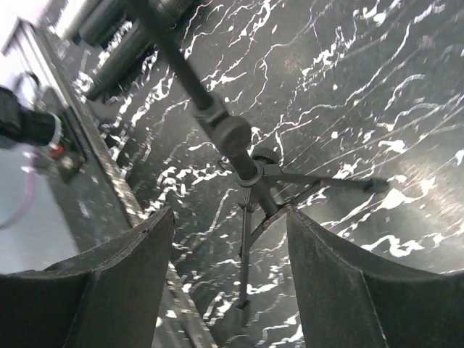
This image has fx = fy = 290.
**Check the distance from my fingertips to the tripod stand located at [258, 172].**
Approx. 66 mm

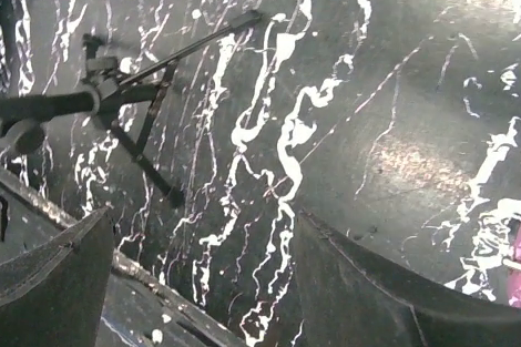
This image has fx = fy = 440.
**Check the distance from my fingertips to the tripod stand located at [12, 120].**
Approx. 148 mm

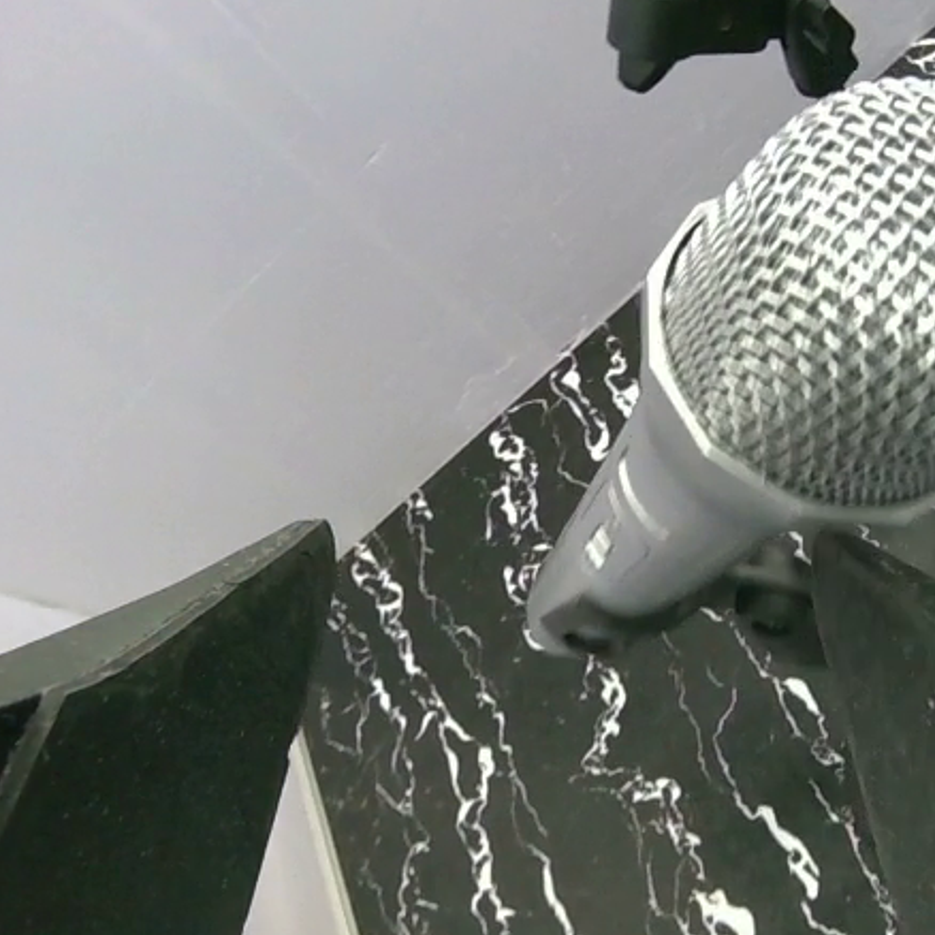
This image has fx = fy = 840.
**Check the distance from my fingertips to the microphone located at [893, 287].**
Approx. 81 mm

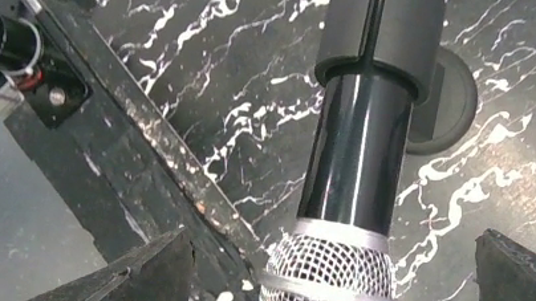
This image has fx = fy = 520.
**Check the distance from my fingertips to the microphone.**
Approx. 25 mm

